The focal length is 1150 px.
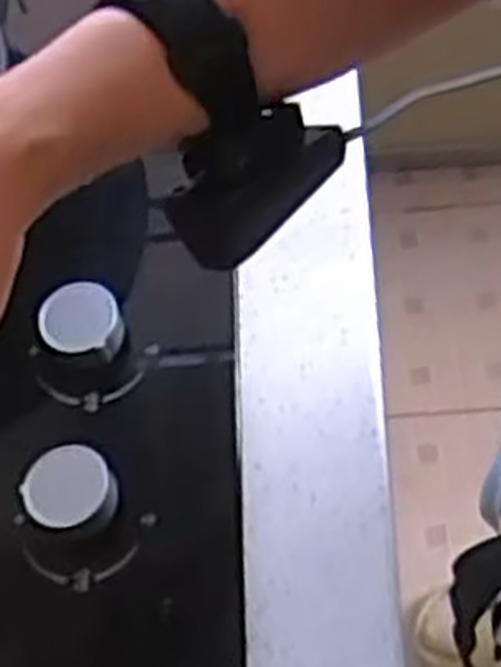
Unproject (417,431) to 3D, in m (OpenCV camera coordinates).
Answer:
(0.200, 0.116, 1.382)

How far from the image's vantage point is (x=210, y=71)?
378 mm

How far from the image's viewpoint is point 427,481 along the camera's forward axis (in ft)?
4.463

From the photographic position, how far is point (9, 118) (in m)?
0.354

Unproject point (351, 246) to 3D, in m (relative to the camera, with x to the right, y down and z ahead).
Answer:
(0.056, -0.049, 0.640)

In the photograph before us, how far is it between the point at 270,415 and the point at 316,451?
3.1 centimetres

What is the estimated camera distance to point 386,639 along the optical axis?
22.01 inches

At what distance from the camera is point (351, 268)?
638mm

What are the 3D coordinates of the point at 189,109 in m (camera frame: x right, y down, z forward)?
(-0.021, -0.075, 0.382)

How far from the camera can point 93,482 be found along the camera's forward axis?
565mm

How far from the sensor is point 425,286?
1.460 metres

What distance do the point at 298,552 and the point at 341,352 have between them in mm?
106

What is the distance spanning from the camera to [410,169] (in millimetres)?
1538

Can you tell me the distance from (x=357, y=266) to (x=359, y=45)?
0.770 feet

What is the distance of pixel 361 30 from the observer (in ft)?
1.342
